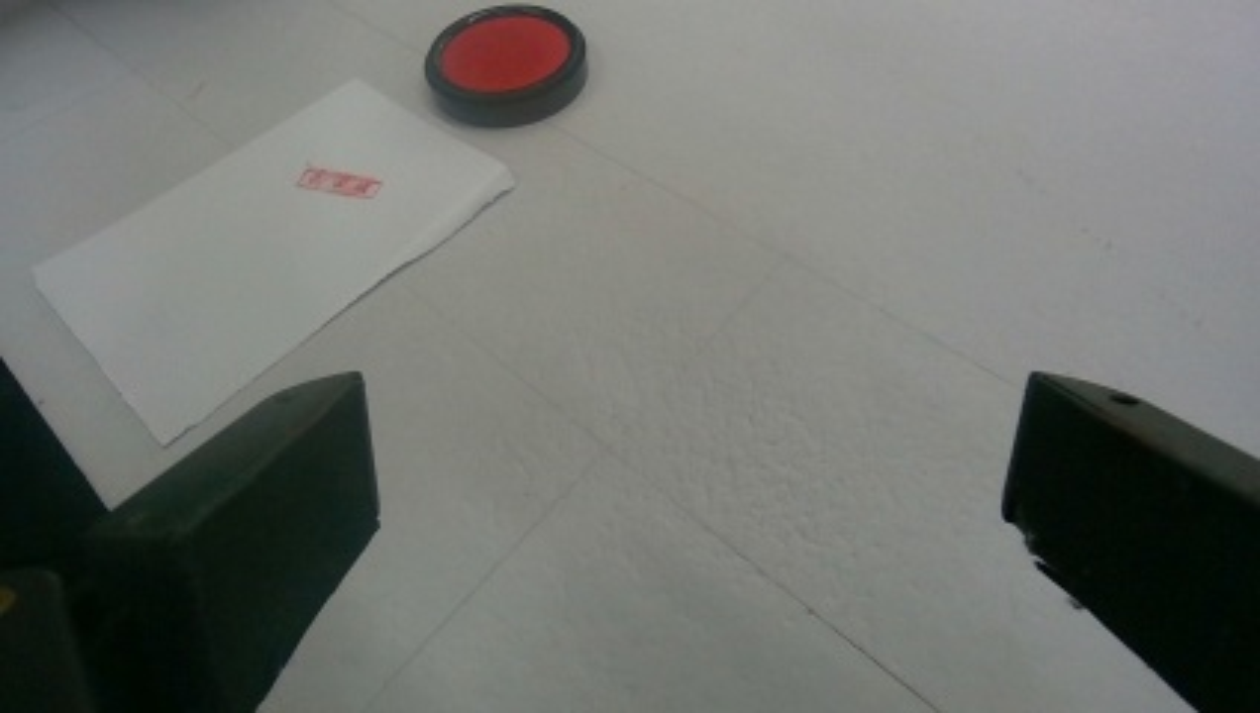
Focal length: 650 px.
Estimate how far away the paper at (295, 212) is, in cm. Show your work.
Physical size ~ 14.6 cm
Opposite edges: (99, 358), (421, 120)
Size in the image = sqrt((421 - 99)**2 + (358 - 120)**2) = 400 px
Depth = focal length * physical size / size in the image = 650 * 14.6 / 400 = 23.7 cm
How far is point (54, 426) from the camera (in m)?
0.204
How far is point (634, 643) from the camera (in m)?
0.162
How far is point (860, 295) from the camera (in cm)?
21.2
